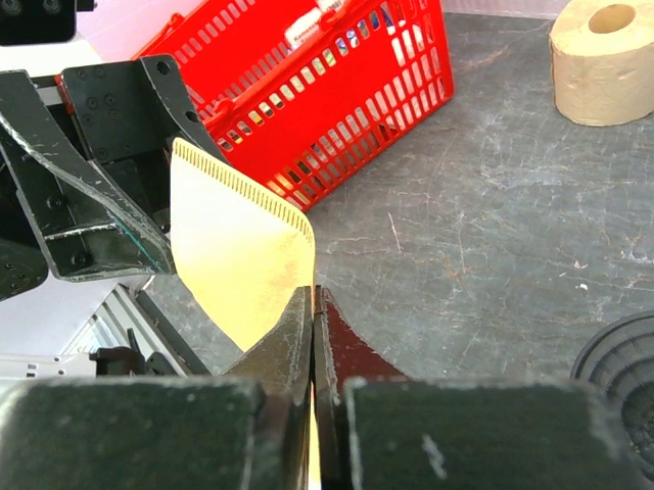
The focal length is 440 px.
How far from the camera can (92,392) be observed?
0.109 ft

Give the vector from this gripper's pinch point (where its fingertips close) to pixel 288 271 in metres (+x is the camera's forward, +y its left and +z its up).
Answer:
(0.002, 0.008, 0.009)

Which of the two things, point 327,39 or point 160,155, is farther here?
point 327,39

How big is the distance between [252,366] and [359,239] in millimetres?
539

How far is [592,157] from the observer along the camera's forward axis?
1.683 ft

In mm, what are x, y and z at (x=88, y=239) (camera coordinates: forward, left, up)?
(216, 119, 3)

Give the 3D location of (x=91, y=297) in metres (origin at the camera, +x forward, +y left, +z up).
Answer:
(0.824, 0.447, -0.100)

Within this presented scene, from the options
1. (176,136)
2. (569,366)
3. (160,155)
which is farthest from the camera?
(569,366)

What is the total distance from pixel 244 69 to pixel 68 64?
55.9 cm

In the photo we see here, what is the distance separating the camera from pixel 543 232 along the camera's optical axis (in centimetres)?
50.0

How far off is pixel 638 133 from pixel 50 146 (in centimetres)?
57.3

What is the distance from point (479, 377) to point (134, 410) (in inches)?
18.80

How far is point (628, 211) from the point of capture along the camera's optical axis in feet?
1.530

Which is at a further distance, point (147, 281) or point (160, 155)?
point (147, 281)

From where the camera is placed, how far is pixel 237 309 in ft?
0.570

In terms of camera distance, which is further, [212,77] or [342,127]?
[212,77]

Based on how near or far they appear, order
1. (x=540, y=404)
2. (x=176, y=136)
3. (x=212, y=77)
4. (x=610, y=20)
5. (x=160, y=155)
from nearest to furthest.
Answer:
(x=540, y=404)
(x=176, y=136)
(x=160, y=155)
(x=610, y=20)
(x=212, y=77)

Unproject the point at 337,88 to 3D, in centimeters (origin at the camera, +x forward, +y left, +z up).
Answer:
(53.7, -1.3, 19.1)

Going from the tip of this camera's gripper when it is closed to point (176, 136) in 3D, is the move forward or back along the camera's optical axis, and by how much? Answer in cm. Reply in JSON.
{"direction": "forward", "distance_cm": 9.2}

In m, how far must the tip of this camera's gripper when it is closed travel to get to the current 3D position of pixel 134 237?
0.090

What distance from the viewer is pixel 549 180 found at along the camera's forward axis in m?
0.526

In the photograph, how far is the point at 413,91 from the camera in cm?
60.0

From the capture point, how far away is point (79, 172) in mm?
190

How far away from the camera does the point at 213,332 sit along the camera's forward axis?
66.7 centimetres

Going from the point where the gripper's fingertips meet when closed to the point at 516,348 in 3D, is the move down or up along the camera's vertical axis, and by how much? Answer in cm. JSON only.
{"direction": "down", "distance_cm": 8.9}

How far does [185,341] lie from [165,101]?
1.709ft

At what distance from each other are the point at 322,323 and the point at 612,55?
0.486 m
